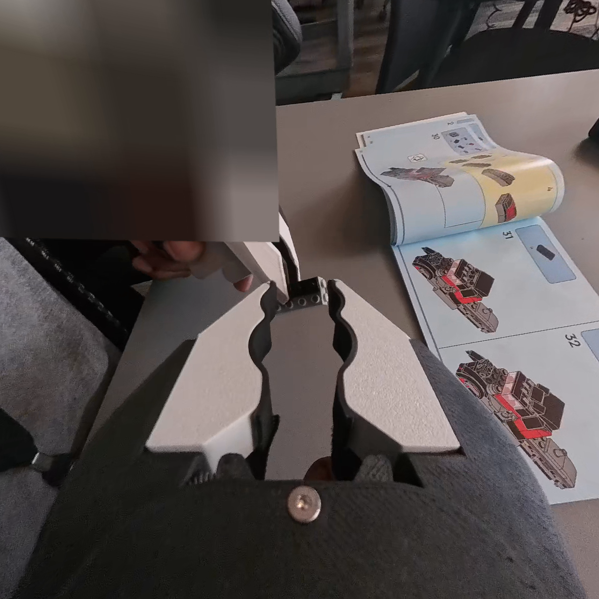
Q: closest to cam between the open instruction booklet @ (514, 302) and the surface at (316, 229)?
1) the surface at (316, 229)
2) the open instruction booklet @ (514, 302)
A: 2
Q: i need the depth for the surface at (217, 294)
1) 26 centimeters
2) 3 centimeters
3) 12 centimeters
4) 6 centimeters
A: 1
Q: From the camera's point of view, is the surface at (98, 349) or the surface at (520, 53) farther away?
1) the surface at (98, 349)
2) the surface at (520, 53)
A: 2
Q: Find the distance between the surface at (384, 251) and the camera.
1) 25 centimeters
2) 51 centimeters
3) 102 centimeters
A: 1
